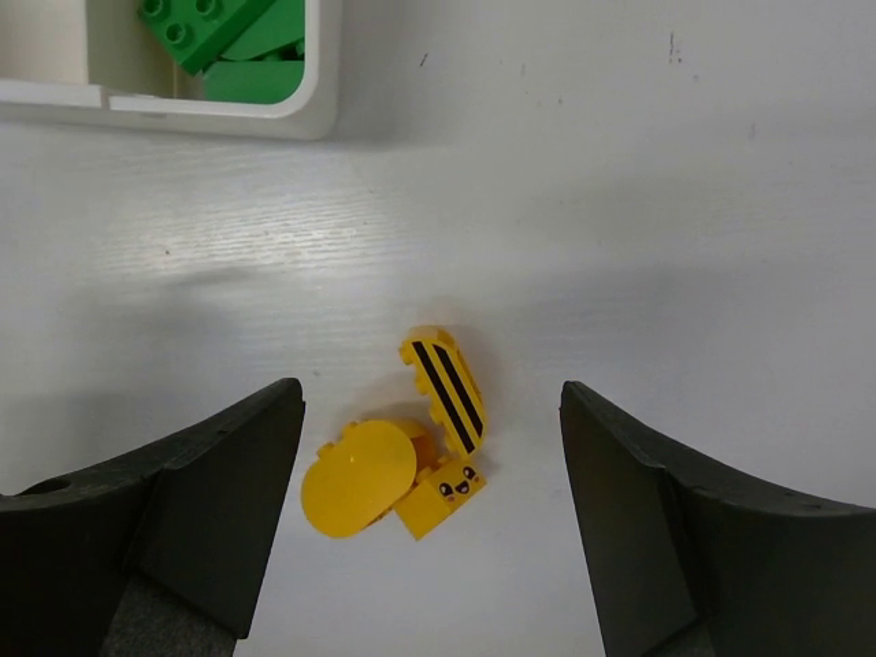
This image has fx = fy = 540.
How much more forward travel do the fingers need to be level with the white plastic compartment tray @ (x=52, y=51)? 173 mm
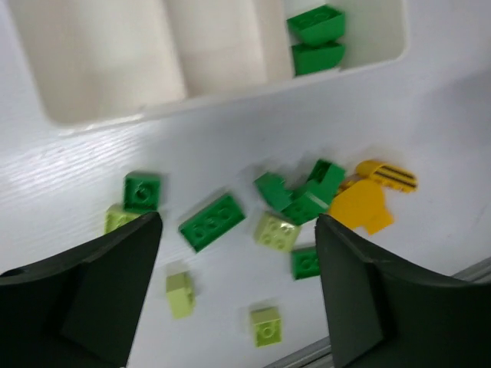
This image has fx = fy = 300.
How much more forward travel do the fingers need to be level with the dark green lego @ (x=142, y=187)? 89 mm
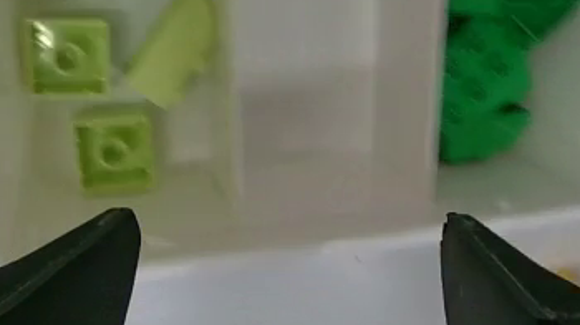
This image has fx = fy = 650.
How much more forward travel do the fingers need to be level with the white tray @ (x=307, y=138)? 134 mm
